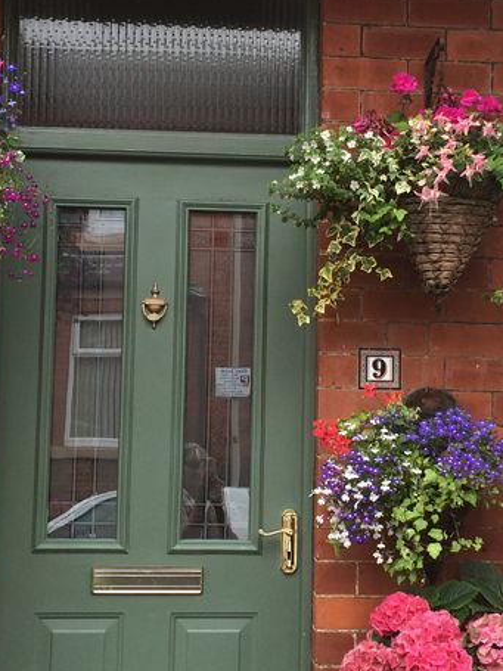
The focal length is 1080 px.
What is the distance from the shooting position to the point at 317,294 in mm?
3076

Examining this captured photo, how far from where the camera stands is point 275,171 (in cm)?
337

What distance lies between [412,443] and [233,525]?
674mm

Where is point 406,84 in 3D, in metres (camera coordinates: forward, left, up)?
(3.03, -0.43, 0.70)

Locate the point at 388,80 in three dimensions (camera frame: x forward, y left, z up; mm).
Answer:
(3291, -418, 774)

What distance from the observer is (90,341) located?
333 centimetres

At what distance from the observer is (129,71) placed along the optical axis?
11.3ft

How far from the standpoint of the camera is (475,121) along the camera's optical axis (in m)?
2.90

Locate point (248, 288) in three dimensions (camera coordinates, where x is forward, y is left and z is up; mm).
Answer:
(3349, 8, 145)

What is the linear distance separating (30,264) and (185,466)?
2.52ft

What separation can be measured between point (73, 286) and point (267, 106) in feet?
2.71

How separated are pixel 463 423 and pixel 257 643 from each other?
931 millimetres

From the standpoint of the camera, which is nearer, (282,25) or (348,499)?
(348,499)

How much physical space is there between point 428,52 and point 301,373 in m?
1.05

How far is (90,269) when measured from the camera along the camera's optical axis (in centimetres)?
335

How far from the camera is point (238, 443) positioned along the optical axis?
10.8 ft

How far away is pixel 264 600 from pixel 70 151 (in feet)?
4.85

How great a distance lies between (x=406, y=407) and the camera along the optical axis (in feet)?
9.91

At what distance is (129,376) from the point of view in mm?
3294
